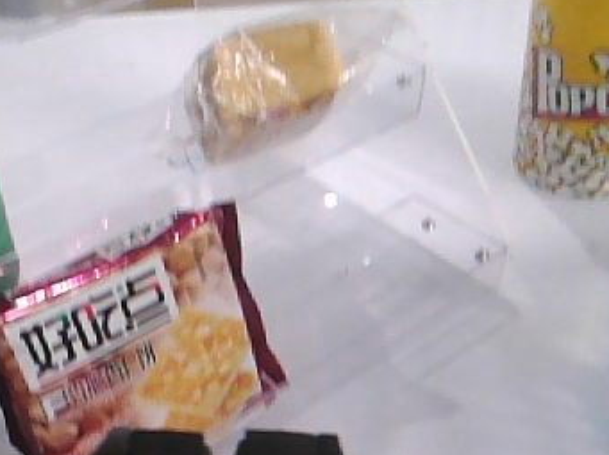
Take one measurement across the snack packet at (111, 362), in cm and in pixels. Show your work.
True size ≈ 13.3 cm
Endpoints: (4, 412), (252, 298)
Size in pixels = √((252 - 4)² + (412 - 298)²) = 273 px
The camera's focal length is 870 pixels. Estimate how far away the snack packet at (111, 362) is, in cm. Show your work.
Depth = focal length · true size / size in pixels = 870 · 13.3 / 273 = 42.4 cm
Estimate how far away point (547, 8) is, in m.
0.54
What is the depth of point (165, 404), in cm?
42.2
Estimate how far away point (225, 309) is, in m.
0.43
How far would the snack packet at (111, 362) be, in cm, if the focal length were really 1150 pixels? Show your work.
Depth = focal length · true size / size in pixels = 1150 · 13.3 / 273 = 56.0 cm
